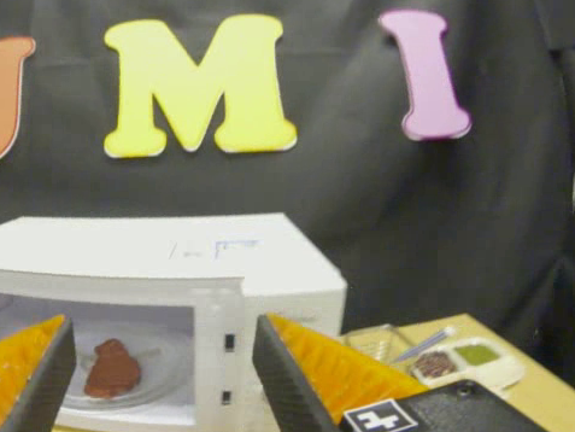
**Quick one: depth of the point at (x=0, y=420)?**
6.5 cm

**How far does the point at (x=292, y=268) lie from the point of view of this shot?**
36.2 cm

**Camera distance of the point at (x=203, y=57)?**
65.3 cm

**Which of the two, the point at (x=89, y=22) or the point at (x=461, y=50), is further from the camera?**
The point at (x=461, y=50)

